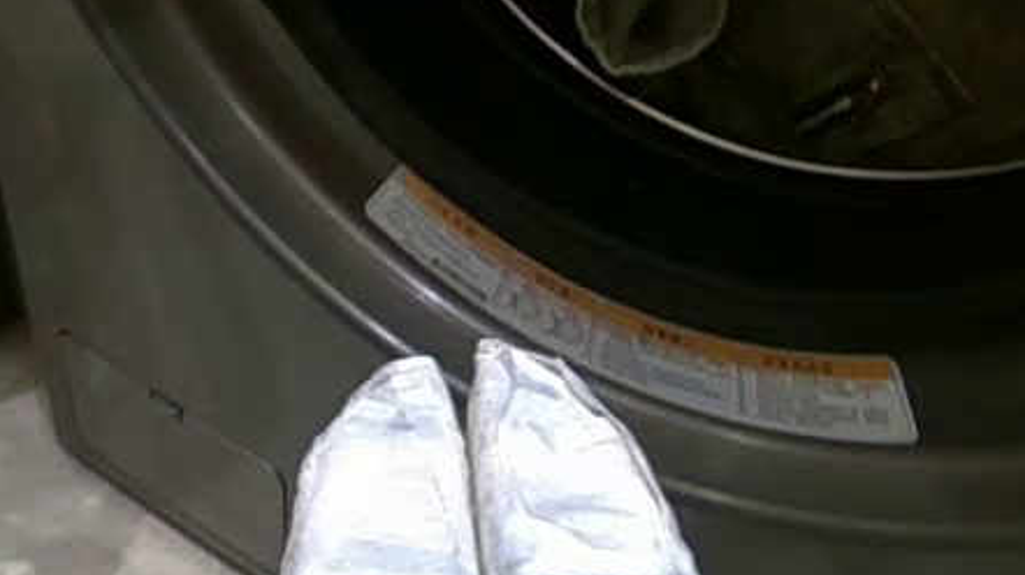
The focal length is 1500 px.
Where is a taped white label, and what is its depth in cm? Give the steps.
Location: (801, 392)
Edges: (371, 221), (917, 435)
Apparent span = √((917 - 371)² + (435 - 221)²) = 586 px
Physical span ≈ 23.3 cm
Distance = focal length × physical span / apparent span = 1500 × 23.3 / 586 = 59.6 cm
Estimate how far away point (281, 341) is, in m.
0.69
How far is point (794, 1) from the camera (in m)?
0.61
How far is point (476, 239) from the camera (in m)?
0.61
